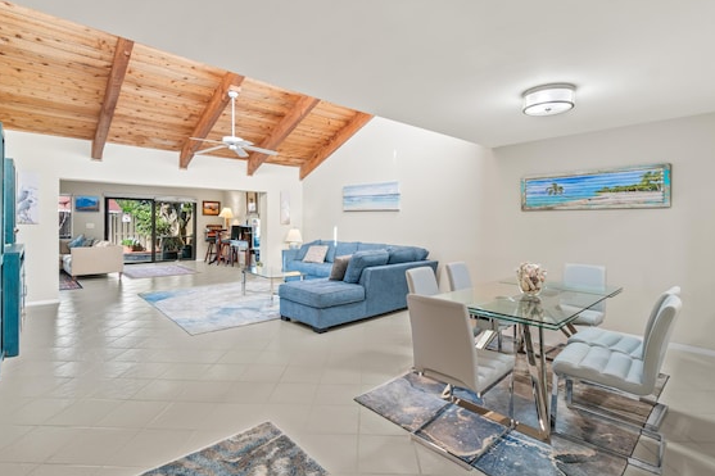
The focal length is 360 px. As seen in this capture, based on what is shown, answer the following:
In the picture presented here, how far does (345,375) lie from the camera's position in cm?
301

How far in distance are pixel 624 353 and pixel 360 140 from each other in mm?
5705

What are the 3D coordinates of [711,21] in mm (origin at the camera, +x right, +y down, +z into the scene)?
(1861, -1140, 1815)

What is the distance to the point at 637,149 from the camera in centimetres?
375

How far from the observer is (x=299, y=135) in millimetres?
7235

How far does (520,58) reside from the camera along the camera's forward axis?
2264 millimetres

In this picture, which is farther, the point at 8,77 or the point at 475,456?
the point at 8,77

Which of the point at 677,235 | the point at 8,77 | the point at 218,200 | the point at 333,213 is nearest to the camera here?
the point at 677,235

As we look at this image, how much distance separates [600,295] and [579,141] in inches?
88.1

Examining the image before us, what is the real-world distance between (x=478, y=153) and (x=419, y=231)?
5.17 feet

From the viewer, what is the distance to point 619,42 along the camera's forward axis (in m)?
2.05

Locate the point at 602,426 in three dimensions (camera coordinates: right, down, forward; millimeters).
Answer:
(1541, 1181, 2265)

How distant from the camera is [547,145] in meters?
4.40

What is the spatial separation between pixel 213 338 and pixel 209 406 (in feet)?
4.93

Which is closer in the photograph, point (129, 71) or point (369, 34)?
point (369, 34)

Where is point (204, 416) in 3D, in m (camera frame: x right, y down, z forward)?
(-1.00, 1.17, 2.40)

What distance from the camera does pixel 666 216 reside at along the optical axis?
360 centimetres

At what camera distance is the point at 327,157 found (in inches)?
309

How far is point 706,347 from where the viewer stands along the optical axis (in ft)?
11.3

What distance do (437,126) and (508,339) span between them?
2456 millimetres

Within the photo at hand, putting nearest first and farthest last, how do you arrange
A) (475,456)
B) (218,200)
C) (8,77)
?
(475,456) < (8,77) < (218,200)

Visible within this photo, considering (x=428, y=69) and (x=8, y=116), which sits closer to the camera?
(x=428, y=69)

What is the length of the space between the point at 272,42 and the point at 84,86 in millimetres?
4318
